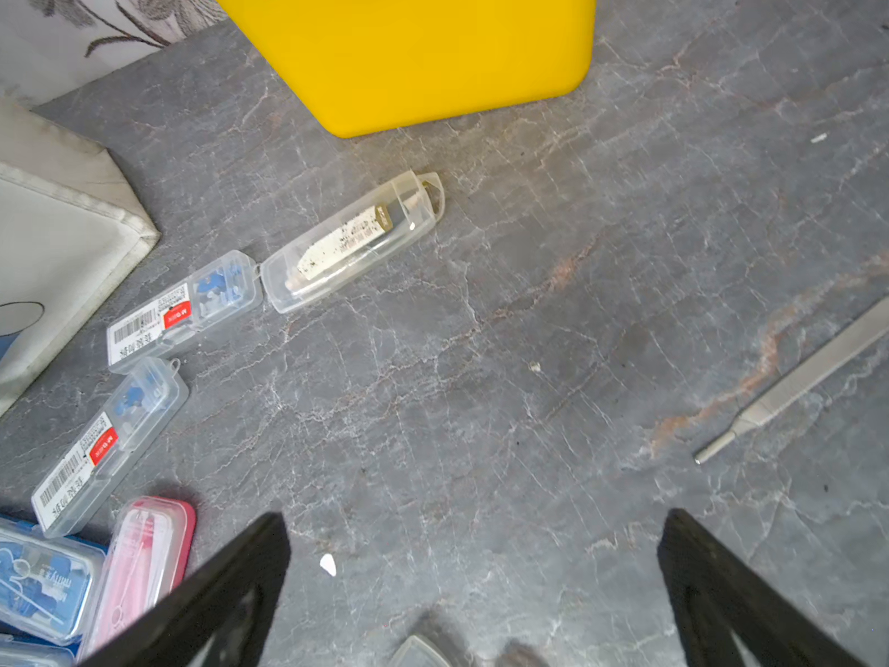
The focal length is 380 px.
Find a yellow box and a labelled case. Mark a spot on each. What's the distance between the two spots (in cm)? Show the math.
Yellow box: pixel (383, 63), depth: about 22.4 cm
Labelled case: pixel (220, 293), depth: about 27.6 cm
Gap in the image plane: about 18.0 cm
Depth gap = 27.6 - 22.4 = 5.2 cm
Straight-line distance = sqrt(gap in the image plane^2 + depth gap^2) = sqrt(18.0^2 + 5.2^2) = 18.7 cm
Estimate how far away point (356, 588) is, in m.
0.21
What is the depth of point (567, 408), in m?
0.21
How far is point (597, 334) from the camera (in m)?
0.21
